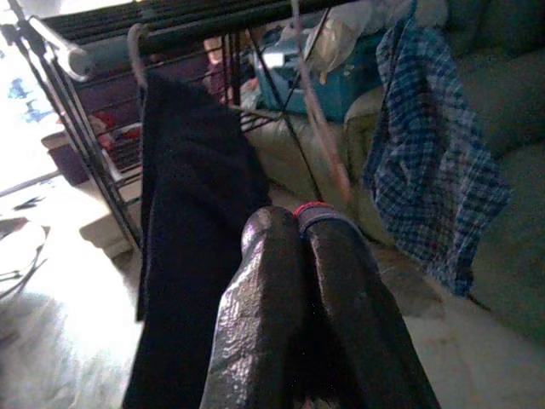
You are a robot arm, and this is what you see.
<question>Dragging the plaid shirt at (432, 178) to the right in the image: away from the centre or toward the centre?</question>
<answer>Away from the centre.</answer>
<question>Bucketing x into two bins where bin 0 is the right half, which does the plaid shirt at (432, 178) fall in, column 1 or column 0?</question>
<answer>Column 0.</answer>
